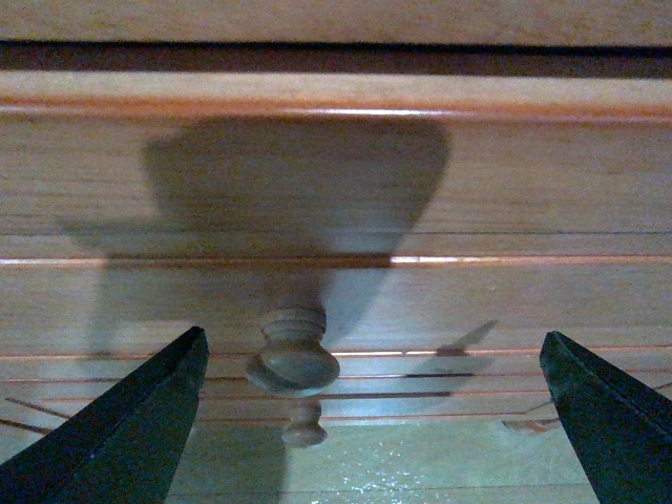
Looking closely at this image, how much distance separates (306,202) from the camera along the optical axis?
0.067 meters

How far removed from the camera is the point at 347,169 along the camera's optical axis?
61 millimetres

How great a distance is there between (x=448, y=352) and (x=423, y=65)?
4.33 inches

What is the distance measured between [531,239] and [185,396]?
7.7cm

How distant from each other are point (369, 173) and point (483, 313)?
6.6 cm

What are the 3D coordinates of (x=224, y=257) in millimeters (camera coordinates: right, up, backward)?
(-22, 0, -83)

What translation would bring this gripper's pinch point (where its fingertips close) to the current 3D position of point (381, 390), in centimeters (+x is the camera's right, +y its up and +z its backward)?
(1.2, -4.0, -9.1)

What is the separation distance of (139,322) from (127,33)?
78 millimetres

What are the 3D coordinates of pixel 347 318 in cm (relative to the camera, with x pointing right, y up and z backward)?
(0.3, -1.6, -11.2)

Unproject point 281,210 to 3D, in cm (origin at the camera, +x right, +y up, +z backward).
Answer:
(-0.9, 0.8, -6.9)

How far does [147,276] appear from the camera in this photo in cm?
8.9

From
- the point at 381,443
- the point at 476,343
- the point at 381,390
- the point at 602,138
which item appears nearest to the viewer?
the point at 602,138

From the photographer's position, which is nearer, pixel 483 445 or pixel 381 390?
pixel 381 390

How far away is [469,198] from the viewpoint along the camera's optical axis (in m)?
0.068

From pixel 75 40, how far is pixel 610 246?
9.7cm

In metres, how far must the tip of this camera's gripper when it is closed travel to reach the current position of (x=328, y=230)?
0.039

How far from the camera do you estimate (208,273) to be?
3.47 inches

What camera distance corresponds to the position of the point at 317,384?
0.337ft

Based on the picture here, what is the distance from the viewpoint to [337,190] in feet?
0.213

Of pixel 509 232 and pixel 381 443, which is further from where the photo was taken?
pixel 381 443

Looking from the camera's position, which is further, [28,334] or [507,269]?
[28,334]

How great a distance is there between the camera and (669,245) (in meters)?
0.084

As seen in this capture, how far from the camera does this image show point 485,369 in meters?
0.166

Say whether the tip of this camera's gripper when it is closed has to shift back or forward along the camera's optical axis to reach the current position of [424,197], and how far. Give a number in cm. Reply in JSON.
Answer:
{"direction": "back", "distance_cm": 3.4}

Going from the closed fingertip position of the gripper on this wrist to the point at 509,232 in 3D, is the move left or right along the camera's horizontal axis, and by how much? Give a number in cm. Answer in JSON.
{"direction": "right", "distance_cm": 2.3}

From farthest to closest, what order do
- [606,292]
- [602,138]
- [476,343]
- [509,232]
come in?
[476,343], [606,292], [509,232], [602,138]

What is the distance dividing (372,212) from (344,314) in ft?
0.148
